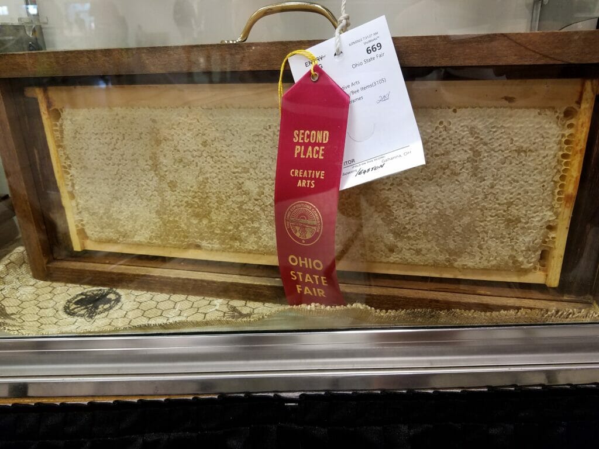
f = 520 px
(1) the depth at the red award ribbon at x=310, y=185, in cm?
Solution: The red award ribbon at x=310, y=185 appears at a camera distance of 41.7 cm.
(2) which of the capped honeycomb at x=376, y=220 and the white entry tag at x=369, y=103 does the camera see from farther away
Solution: In terms of distance to the camera, between the capped honeycomb at x=376, y=220 and the white entry tag at x=369, y=103 the larger belongs to the capped honeycomb.
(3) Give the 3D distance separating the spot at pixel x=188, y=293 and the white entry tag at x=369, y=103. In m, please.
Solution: Between the spot at pixel x=188, y=293 and the white entry tag at x=369, y=103, the distance is 0.263 m.
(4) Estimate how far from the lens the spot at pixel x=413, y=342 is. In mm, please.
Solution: The spot at pixel x=413, y=342 has a depth from the camera of 395 mm.
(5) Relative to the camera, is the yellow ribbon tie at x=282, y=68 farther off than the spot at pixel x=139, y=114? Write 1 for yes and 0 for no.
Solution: 0
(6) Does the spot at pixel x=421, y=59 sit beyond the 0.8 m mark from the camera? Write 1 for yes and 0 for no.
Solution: 0
